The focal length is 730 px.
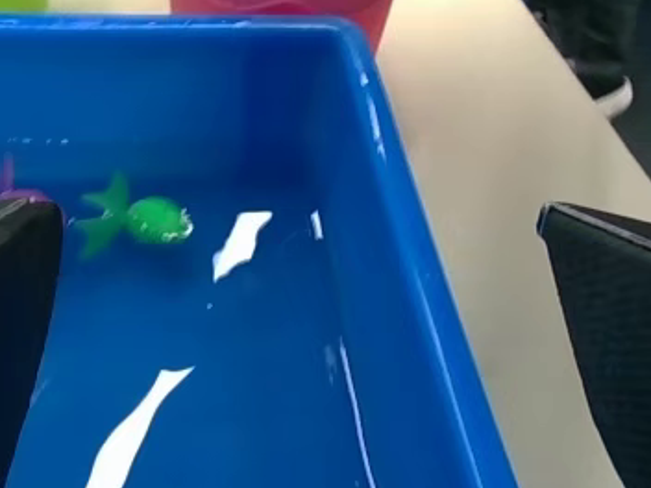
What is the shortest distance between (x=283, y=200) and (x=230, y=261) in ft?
0.110

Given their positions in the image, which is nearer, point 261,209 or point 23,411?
point 23,411

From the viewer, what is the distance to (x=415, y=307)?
16.8cm

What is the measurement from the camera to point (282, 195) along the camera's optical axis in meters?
0.260

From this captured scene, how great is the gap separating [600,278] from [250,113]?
0.172 m

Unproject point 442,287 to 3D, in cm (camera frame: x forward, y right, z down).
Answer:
(17.1, 2.7, 1.0)

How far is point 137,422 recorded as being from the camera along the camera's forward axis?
19.7cm

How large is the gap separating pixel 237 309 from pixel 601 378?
0.490 ft

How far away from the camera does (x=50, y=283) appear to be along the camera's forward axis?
0.093 meters

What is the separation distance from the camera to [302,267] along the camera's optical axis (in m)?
0.241

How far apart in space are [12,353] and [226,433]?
0.427 ft

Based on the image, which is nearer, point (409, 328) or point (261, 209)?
point (409, 328)

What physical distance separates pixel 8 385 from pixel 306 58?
0.180 meters

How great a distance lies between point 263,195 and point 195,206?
0.025m

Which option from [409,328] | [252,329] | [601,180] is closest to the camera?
[409,328]

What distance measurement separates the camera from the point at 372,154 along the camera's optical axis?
7.86 inches

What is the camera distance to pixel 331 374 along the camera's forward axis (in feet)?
0.710

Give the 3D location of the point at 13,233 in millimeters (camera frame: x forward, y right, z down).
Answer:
(76, -34, -1)

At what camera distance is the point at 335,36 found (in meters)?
0.233

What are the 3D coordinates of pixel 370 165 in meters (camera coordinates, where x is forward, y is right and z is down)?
(0.199, 0.012, -0.022)

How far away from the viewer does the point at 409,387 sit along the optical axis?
170 mm

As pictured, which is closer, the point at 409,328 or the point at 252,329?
the point at 409,328

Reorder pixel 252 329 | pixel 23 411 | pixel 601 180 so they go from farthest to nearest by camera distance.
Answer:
pixel 601 180 → pixel 252 329 → pixel 23 411
